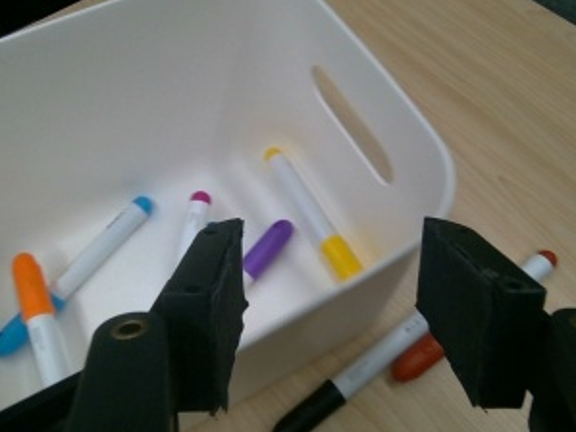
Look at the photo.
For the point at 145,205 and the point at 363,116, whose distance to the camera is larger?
The point at 145,205
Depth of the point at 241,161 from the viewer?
12.9 in
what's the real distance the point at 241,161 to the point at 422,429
8.7 in
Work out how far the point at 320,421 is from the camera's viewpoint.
9.4 in
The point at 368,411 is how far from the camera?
9.7 in
